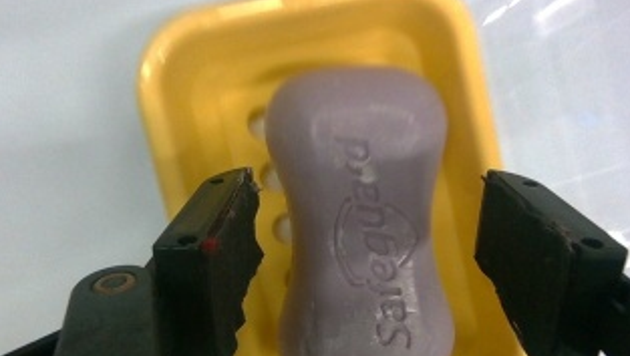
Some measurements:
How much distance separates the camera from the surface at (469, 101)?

12.1 centimeters

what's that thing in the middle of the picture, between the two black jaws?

it looks like a bar of soap with lettering pressed into it.

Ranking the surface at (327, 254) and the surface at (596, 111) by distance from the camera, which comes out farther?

the surface at (596, 111)

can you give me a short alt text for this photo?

a purple-grey soap bar in a yellow dish, seen between the black jaws of a gripper.

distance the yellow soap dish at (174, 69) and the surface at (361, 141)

5.9 centimeters

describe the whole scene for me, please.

a smooth, purple-grey soap bar with a narrowed middle sits in a yellow dish that has holes in its base. the dish rests on a pale, shiny surface, and two worn black gripper jaws come in from the left and right. the picture is a bit blurry.

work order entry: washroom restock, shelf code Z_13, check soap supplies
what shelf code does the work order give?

the work order gives shelf code Z_13.

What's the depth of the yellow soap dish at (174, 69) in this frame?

11.9 centimeters

